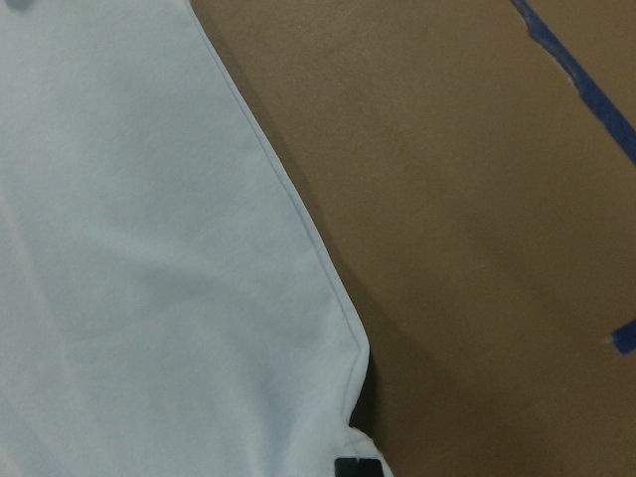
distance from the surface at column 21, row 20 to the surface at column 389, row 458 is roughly 0.34 m
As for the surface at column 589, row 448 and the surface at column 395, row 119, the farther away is the surface at column 395, row 119.
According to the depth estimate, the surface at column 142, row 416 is 0.22 m from the camera.
